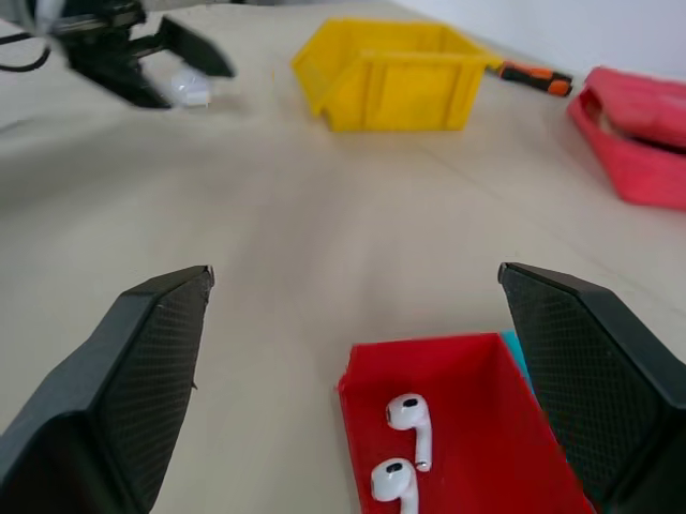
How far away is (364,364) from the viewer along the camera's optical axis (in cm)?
20.2

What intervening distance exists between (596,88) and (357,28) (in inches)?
10.65

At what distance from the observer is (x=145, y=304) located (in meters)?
0.07

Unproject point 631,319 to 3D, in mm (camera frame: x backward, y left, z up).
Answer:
(-67, -48, -10)

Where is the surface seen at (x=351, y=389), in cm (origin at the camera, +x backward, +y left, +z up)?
(-21.4, -0.7, -6.8)

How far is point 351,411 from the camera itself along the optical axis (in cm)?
20.7

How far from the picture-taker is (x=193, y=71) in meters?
0.39

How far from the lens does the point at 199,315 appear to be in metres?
0.09

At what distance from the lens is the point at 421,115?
17.22 inches

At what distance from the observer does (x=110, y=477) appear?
0.192 ft

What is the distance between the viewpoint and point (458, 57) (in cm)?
39.4

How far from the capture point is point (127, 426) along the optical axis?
0.06 m

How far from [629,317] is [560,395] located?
19mm

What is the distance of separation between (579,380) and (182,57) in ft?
1.34

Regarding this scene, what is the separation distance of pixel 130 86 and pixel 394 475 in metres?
0.31

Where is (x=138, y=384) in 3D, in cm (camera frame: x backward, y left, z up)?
(-6.3, 3.0, -2.0)

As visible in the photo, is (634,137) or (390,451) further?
(634,137)

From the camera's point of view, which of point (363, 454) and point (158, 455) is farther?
point (363, 454)

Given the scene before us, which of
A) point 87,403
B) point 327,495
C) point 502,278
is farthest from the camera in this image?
point 327,495

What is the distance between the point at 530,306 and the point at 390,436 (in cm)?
13.4

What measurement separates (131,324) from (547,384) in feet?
0.25

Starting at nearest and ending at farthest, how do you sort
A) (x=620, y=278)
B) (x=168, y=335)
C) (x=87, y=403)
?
1. (x=87, y=403)
2. (x=168, y=335)
3. (x=620, y=278)

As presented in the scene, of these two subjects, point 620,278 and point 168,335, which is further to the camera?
point 620,278
